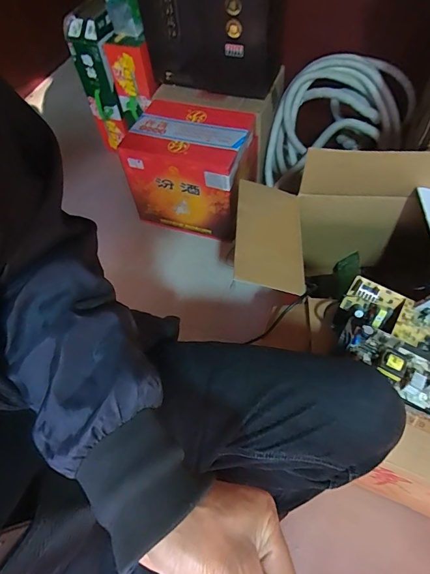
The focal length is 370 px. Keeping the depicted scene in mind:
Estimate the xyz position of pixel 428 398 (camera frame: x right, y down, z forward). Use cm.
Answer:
(29.0, 15.2, 49.8)

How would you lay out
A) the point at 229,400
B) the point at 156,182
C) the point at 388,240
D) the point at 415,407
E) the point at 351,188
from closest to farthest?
1. the point at 229,400
2. the point at 415,407
3. the point at 351,188
4. the point at 388,240
5. the point at 156,182

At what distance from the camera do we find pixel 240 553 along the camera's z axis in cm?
22.0

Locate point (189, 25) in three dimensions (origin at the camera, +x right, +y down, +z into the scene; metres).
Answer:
(-0.064, -0.667, 0.937)

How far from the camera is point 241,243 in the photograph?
71.9cm

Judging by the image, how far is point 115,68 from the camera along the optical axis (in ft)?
3.528

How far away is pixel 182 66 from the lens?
3.387 feet

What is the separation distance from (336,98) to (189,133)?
1.417 feet

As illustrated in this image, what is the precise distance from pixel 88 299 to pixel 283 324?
488mm

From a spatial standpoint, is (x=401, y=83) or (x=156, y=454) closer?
(x=156, y=454)

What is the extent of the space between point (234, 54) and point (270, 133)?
10.18 inches

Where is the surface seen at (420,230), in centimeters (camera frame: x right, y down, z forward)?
(48.3, -13.2, 86.1)

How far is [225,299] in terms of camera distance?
104.0 centimetres

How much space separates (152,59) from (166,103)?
0.118 m

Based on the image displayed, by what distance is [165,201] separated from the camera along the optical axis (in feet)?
3.549

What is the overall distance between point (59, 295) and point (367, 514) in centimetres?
75.4

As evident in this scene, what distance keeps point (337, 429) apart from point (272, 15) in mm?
906

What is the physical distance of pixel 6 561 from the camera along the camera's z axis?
28.9cm

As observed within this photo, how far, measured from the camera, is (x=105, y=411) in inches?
9.60

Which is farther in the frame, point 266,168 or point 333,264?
point 266,168

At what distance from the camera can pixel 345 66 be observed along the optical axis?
3.348 feet

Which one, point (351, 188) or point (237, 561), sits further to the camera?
point (351, 188)

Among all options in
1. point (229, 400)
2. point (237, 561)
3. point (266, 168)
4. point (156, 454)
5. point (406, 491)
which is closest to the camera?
point (237, 561)
